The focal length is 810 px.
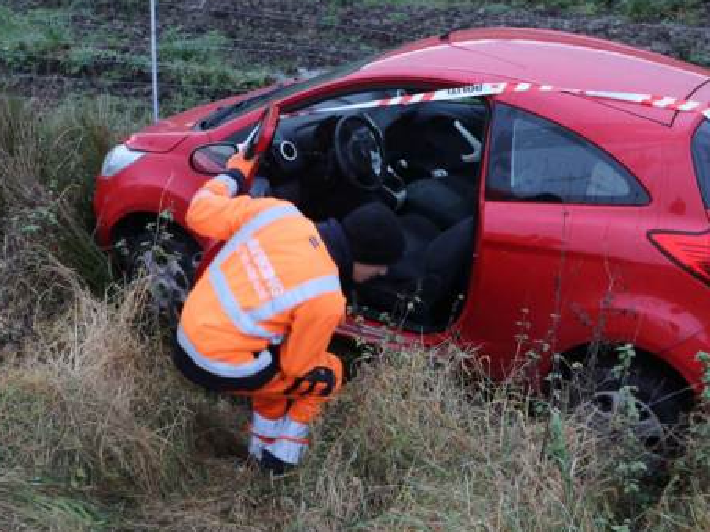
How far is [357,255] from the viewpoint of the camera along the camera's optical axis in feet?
9.81

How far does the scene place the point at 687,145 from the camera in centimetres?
314

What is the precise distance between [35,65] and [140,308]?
15.6 feet

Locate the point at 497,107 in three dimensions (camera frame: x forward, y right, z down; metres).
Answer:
(3.46, 0.61, -0.68)

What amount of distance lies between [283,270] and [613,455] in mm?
1375

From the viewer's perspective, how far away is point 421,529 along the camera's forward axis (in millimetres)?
2709

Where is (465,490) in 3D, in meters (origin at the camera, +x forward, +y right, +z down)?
(2.83, 0.39, 0.80)

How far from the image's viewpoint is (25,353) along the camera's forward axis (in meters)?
3.68

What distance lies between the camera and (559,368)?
346 centimetres

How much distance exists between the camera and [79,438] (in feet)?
10.6

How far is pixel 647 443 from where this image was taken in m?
3.27

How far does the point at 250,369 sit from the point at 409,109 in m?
2.02

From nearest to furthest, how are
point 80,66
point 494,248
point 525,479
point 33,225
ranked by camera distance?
1. point 525,479
2. point 494,248
3. point 33,225
4. point 80,66

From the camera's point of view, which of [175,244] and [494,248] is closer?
[494,248]

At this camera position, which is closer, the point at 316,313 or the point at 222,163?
the point at 316,313

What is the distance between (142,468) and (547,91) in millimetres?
2278

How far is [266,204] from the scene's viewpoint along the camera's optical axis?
3144mm

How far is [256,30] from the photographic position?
887 centimetres

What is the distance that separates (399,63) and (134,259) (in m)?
1.72

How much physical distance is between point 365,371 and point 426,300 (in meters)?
0.49

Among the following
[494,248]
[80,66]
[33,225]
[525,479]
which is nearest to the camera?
[525,479]

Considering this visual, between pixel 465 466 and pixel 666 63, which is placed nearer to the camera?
pixel 465 466

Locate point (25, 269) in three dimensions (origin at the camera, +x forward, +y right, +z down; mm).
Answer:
(4096, -1644, 17)
